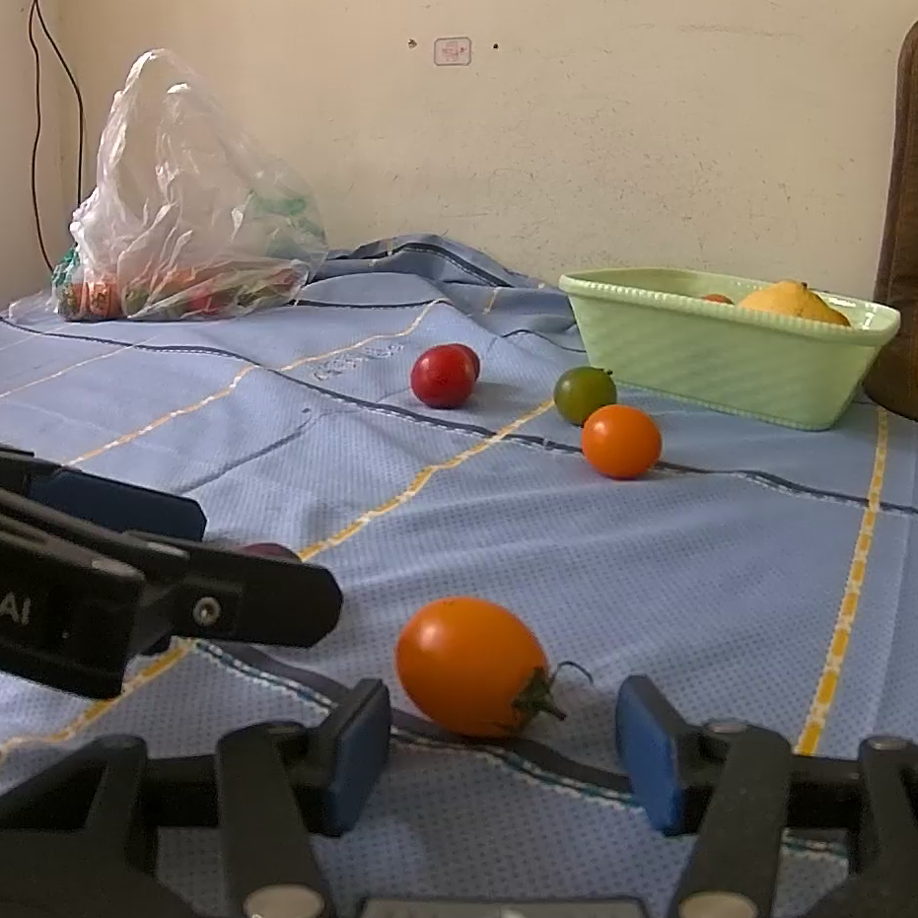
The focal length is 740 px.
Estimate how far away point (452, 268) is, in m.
0.579
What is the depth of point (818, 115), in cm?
41.3
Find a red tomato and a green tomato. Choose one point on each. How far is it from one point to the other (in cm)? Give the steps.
Red tomato: pixel (444, 376), depth ≈ 32.7 cm
Green tomato: pixel (575, 388), depth ≈ 31.1 cm
Gap in the image plane ≈ 5.8 cm
Depth gap = 32.7 - 31.1 = 1.6 cm
Straight-line distance = √(gap in the image plane² + depth gap²) = √(5.8² + 1.6²) = 6.0 cm
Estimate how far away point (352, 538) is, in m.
0.232
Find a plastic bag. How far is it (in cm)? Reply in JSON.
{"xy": [197, 224], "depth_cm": 52.6}
